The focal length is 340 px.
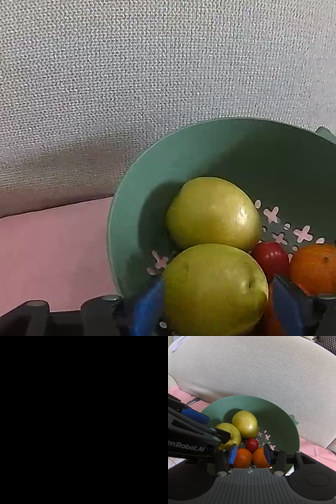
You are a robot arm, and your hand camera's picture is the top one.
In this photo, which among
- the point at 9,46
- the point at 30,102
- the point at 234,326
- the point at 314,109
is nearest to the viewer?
the point at 234,326

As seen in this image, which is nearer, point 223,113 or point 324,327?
point 324,327

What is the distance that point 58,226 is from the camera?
0.27 meters

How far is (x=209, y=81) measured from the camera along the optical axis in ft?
0.88

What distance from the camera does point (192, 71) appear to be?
0.26m

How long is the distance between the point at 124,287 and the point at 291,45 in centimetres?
23.2

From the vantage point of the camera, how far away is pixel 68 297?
8.86 inches

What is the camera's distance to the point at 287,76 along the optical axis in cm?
28.0

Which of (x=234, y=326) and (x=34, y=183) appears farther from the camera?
(x=34, y=183)

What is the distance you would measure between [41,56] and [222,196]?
0.538 ft

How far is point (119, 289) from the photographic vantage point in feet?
0.50

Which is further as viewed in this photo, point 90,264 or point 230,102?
point 230,102

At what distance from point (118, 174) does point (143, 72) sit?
0.09 meters

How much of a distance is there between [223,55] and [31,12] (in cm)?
15.0

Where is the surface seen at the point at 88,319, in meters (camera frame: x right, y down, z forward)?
(-0.024, 0.042, 0.088)

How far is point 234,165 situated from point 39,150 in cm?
15.8

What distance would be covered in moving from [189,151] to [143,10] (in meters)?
0.11

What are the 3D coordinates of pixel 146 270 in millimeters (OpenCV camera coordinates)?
(-14, 65, 213)

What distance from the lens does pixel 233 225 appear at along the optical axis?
8.45 inches

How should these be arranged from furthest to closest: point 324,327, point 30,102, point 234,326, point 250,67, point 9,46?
point 250,67, point 30,102, point 9,46, point 234,326, point 324,327

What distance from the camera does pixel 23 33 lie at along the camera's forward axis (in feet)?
0.71

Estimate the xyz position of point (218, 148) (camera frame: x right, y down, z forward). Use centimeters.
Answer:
(3.8, -1.5, 25.4)

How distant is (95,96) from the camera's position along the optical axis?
253 mm
